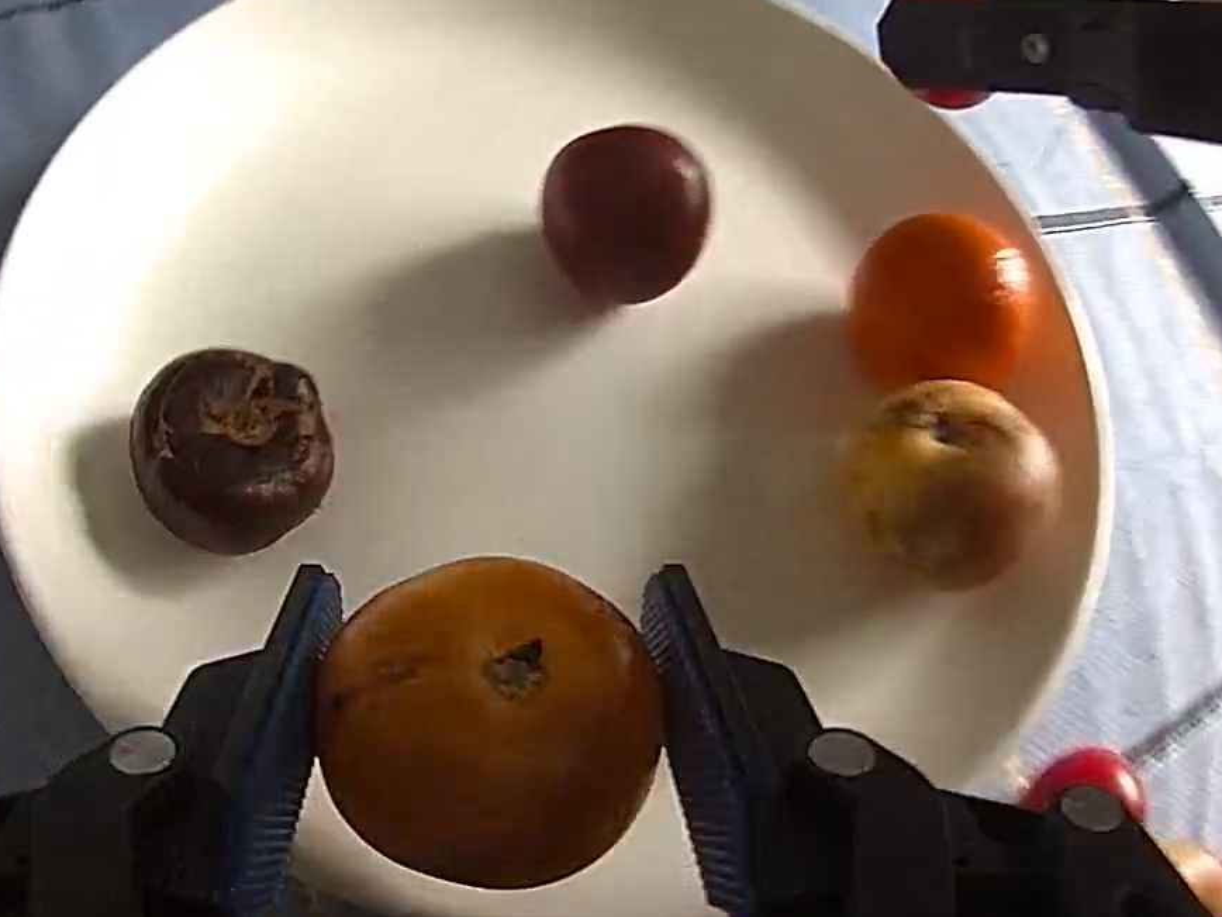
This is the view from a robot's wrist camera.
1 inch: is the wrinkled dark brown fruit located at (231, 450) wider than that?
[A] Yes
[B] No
A
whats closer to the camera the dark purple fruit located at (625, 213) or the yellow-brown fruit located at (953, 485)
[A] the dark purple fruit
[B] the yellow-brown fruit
B
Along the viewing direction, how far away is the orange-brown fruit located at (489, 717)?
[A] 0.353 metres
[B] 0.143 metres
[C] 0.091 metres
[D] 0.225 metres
C
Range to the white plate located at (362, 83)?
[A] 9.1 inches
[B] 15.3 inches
A
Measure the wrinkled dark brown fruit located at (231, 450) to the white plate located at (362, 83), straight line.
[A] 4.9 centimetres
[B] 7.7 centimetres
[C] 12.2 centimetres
C
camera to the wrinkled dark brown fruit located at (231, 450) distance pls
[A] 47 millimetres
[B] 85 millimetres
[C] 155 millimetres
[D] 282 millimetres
C
